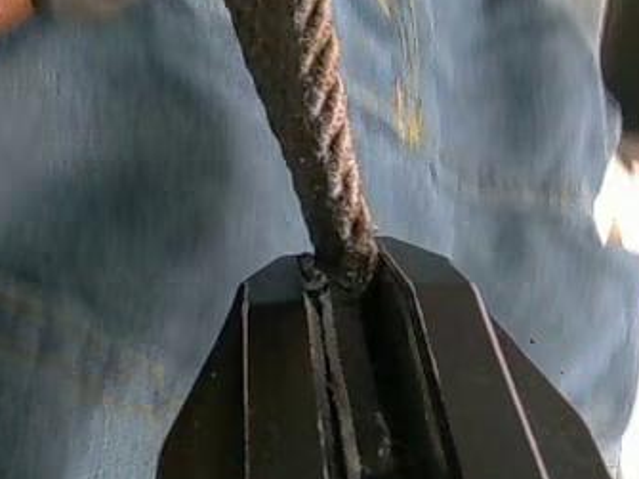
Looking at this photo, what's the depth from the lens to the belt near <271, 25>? Approximately 7.7 cm.
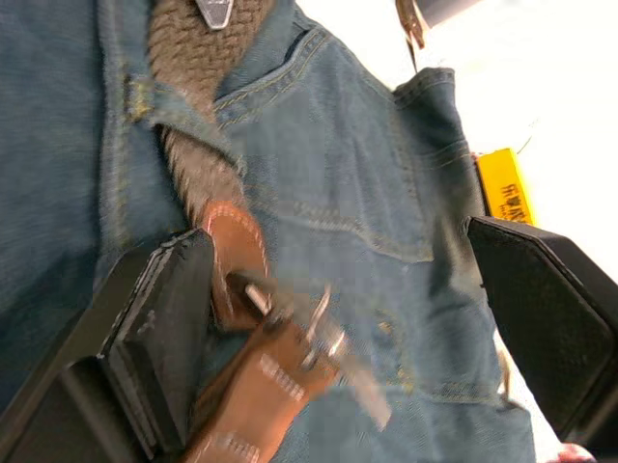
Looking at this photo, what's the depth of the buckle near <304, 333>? Approximately 9.5 cm.
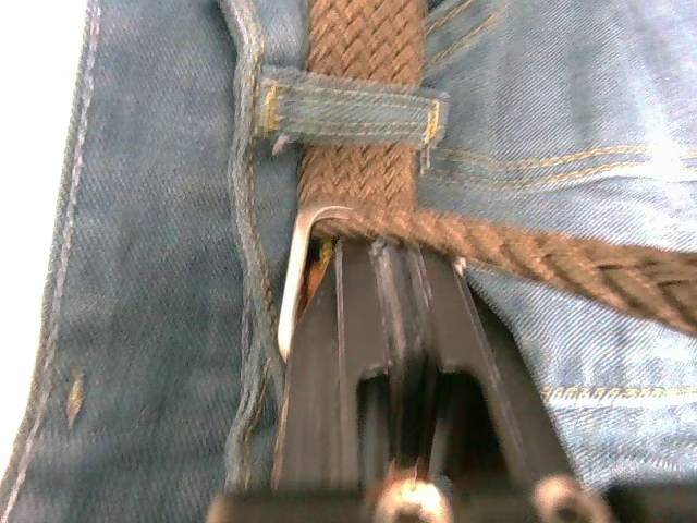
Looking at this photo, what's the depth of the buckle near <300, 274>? Approximately 9.3 cm.
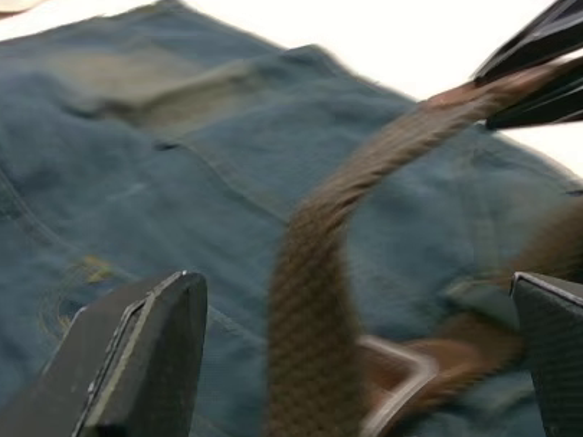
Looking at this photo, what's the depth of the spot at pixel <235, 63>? Approximately 43.0 cm.
